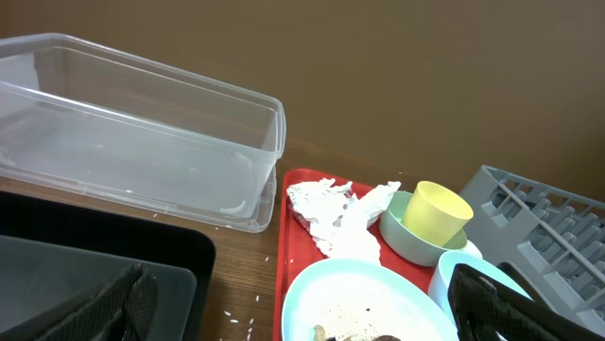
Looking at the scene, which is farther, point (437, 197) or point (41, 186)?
point (437, 197)

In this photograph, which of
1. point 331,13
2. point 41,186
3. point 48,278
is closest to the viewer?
point 48,278

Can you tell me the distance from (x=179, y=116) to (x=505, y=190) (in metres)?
0.524

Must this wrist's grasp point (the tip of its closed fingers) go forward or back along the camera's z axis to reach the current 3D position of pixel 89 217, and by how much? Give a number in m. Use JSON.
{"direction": "forward", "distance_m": 0.163}

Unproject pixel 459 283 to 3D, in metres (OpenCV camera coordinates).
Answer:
(0.046, 0.033, 0.089)

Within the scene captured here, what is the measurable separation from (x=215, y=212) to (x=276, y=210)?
0.085 meters

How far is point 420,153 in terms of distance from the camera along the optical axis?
2.195 ft

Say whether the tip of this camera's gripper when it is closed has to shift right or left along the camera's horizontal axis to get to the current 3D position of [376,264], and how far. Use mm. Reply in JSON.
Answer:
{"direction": "right", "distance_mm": 84}

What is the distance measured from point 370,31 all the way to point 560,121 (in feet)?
1.523

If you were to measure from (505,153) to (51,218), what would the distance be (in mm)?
791

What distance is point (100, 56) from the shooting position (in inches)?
16.41

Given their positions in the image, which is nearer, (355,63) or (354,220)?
(354,220)

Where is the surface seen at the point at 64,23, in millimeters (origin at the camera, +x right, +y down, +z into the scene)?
(-402, -250, 513)

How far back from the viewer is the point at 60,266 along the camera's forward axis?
24.9cm

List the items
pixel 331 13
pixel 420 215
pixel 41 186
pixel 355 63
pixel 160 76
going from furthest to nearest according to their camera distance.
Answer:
pixel 355 63 → pixel 331 13 → pixel 160 76 → pixel 420 215 → pixel 41 186

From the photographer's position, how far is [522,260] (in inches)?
16.35

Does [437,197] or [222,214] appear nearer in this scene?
[222,214]

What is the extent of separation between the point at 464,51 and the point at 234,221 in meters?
0.519

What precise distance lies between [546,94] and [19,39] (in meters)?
0.862

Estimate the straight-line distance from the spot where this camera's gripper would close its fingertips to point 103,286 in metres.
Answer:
0.053

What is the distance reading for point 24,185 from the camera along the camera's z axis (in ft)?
1.003

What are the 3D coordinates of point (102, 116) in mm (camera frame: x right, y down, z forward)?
(-181, -50, 275)

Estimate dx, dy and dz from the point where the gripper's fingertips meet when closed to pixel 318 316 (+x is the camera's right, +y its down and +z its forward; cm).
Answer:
(1.5, 9.9, 18.3)

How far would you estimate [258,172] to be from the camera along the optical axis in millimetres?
322

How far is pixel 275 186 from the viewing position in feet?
1.454

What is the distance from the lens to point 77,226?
0.859ft

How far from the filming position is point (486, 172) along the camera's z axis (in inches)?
20.55
